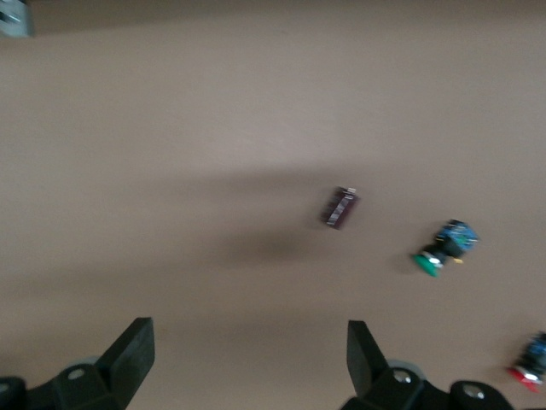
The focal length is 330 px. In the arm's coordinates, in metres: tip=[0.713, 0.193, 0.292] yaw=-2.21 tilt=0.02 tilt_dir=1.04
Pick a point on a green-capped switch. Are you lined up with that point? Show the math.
Green-capped switch: pixel (439, 248)
Spot straight below the gripper: (270, 224)
Gap right in the image ≈ 0.225 m
Gap up in the image ≈ -0.031 m
Image right, in the arm's axes = (cos(yaw), sin(yaw)) = (cos(-2.21), sin(-2.21)) = (-0.597, -0.803)
Image up, in the arm's axes = (-sin(yaw), cos(yaw)) = (0.803, -0.597)
Move = gap right * image right + gap up * image up = 0.225 * (-0.597, -0.803) + (-0.031) * (0.803, -0.597) = (-0.159, -0.162) m
Target = tip + move = (0.713, 0.193) + (-0.159, -0.162) = (0.554, 0.031) m
Length of the move = sqrt((-0.159)^2 + (-0.162)^2) = 0.227 m
Lined up (within 0.02 m)? 0.227 >= 0.02, so no
